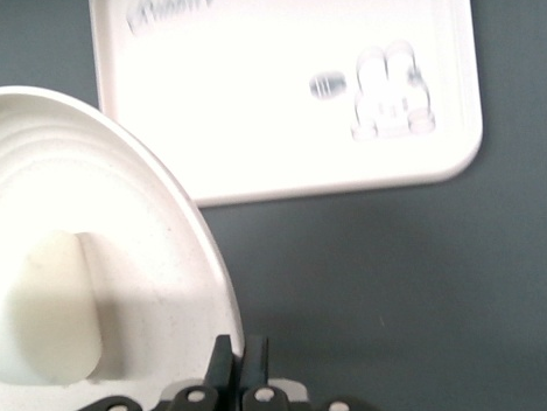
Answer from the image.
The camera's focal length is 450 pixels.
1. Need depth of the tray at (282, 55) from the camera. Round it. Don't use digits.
Thirty-five centimetres.
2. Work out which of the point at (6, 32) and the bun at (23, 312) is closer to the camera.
The bun at (23, 312).
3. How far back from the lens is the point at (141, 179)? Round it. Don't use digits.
Nineteen centimetres.
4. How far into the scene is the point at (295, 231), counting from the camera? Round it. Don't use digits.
Thirty-six centimetres.
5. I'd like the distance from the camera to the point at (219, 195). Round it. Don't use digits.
Thirty-seven centimetres.
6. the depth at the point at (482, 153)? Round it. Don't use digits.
Thirty-two centimetres.
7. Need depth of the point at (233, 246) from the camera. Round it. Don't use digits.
Thirty-seven centimetres.
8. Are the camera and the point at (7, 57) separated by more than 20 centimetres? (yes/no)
Yes.
